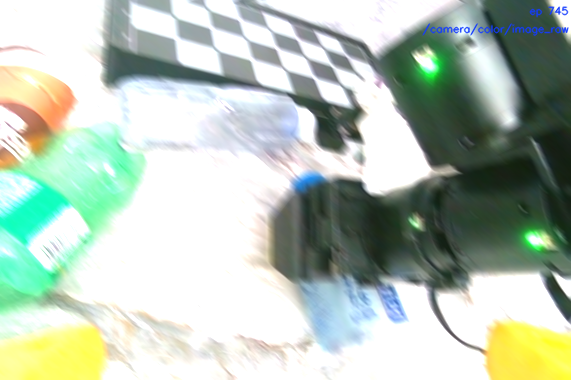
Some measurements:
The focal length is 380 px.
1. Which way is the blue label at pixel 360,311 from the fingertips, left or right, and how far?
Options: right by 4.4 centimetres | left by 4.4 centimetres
right by 4.4 centimetres
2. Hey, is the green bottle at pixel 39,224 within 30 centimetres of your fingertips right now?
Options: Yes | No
Yes
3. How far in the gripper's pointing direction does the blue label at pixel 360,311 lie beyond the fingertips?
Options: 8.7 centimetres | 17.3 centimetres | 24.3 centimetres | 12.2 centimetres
12.2 centimetres
